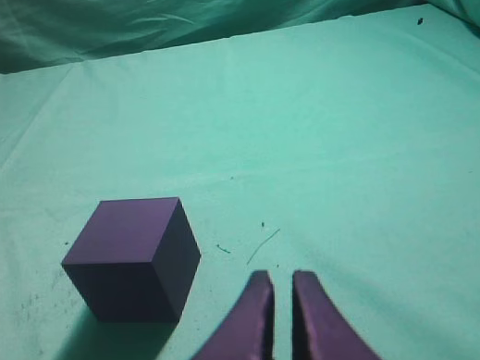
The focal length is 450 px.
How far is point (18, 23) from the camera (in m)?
0.652
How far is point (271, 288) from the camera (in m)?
0.104
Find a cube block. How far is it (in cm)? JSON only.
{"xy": [132, 257], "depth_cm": 24.6}
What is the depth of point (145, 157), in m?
0.435
